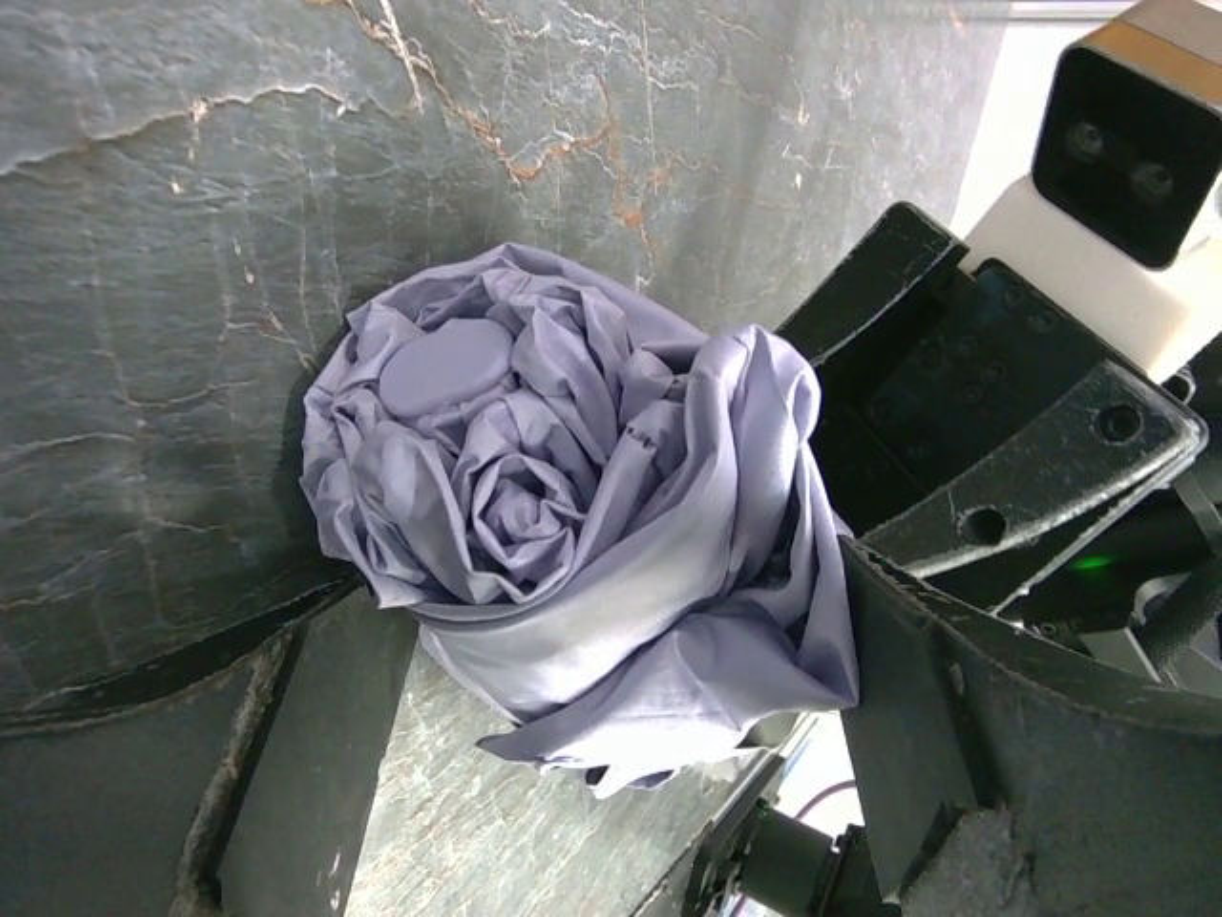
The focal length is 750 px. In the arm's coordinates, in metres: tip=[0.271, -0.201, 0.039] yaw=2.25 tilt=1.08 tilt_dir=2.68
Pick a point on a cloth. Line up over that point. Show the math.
Cloth: at (569, 476)
Going straight down, the gripper lands at: (468, 510)
Gap right in the image ≈ -0.024 m, after correcting for the viewing angle (in raw pixels, the point is right of the landing spot)
Gap up in the image ≈ 0.034 m
Image right, in the arm's axes = (cos(yaw), sin(yaw)) = (cos(2.25), sin(2.25)) = (-0.628, 0.778)
Image up, in the arm's axes = (-sin(yaw), cos(yaw)) = (-0.778, -0.628)
Move = gap right × image right + gap up × image up = -0.024 × (-0.628, 0.778) + 0.034 × (-0.778, -0.628) = (-0.011, -0.040) m
Target = tip + move = (0.271, -0.201) + (-0.011, -0.040) = (0.260, -0.241) m
Length of the move = √((-0.011)² + (-0.040)²) = 0.041 m
Lined up already (within 0.02 m)? 0.041 ≥ 0.02, so no
